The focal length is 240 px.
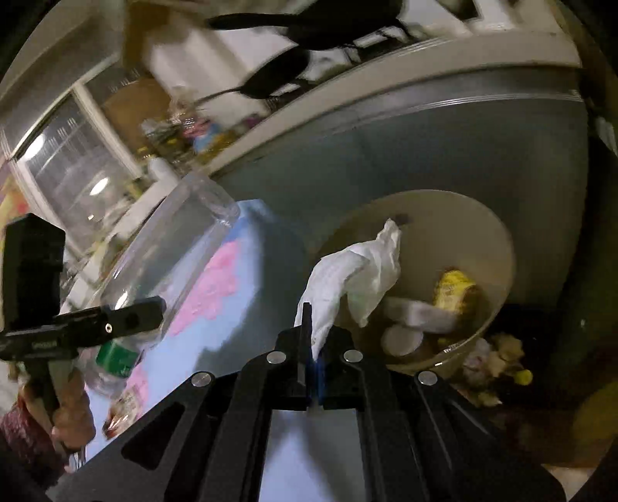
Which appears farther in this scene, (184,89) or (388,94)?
(184,89)

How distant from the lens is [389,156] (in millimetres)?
366

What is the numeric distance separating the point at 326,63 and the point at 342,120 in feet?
2.224

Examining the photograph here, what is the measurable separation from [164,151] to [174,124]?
171 millimetres

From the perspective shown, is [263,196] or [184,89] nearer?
[263,196]

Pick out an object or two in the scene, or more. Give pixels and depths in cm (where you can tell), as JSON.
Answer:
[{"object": "crumpled white tissue", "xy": [355, 278]}, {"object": "yellow wrapper", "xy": [452, 290], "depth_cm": 26.3}, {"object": "beige trash bin", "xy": [498, 247]}]

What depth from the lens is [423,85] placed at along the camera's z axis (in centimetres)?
22.9

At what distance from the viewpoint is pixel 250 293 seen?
0.858 ft

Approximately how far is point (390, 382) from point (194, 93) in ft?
4.918

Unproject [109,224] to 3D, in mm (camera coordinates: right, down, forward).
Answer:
(-1225, -170, 1069)

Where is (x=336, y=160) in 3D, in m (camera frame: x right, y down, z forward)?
(0.055, -0.189, 0.463)

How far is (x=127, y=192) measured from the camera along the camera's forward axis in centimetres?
115.5

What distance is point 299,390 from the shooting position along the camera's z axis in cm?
7.0

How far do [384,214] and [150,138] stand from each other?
4.603 feet

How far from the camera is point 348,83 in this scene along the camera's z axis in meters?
0.287

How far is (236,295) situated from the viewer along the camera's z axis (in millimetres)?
279

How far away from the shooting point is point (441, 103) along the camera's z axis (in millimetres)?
234

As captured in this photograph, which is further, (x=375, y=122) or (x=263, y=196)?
(x=263, y=196)
